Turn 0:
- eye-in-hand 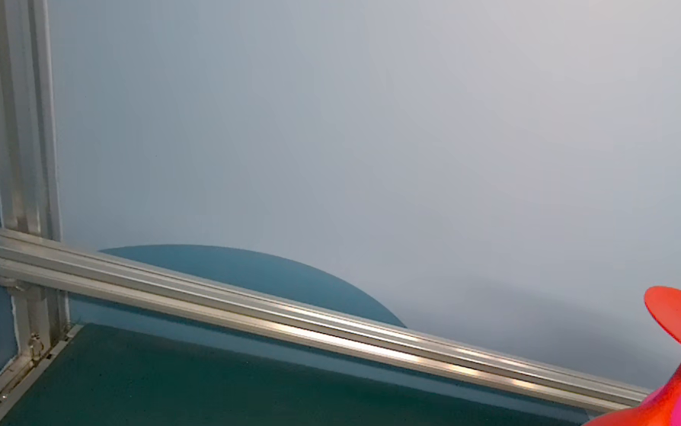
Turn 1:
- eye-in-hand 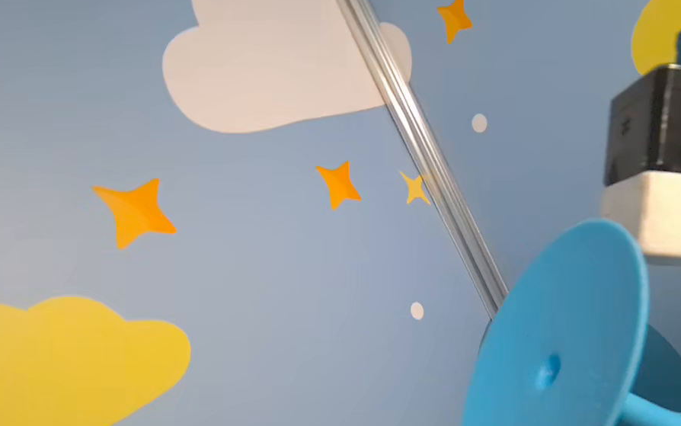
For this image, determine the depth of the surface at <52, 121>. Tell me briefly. Maybe 55.8 cm.
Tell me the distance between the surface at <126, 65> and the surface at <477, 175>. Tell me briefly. About 45.6 cm.
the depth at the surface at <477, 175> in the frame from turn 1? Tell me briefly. Depth: 80.6 cm.
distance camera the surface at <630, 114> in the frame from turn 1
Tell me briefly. Estimated at 12.7 cm.
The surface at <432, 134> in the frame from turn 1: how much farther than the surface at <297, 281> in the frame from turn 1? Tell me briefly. About 20.2 cm.
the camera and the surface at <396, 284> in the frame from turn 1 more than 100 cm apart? No
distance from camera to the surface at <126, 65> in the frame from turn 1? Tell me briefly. About 62.0 cm from the camera.
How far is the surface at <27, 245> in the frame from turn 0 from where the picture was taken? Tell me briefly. Close to 55.5 cm.
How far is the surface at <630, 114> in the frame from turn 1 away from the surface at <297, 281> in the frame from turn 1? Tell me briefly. It's about 53.4 cm.
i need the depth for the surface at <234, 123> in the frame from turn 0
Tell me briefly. Roughly 53.5 cm.
